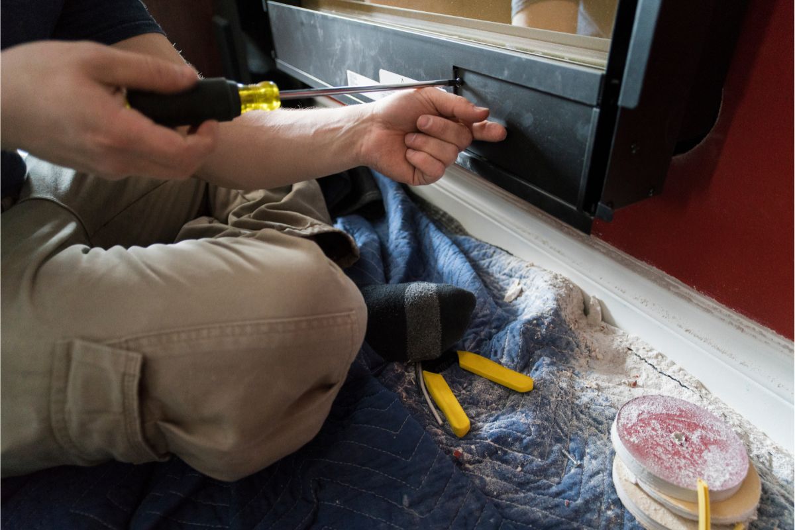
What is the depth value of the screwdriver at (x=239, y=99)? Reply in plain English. Looks like 525 mm.
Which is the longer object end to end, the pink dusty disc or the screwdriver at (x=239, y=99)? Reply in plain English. The screwdriver is the larger one.
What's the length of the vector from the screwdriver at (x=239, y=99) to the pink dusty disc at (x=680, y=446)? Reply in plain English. They're about 499 mm apart.
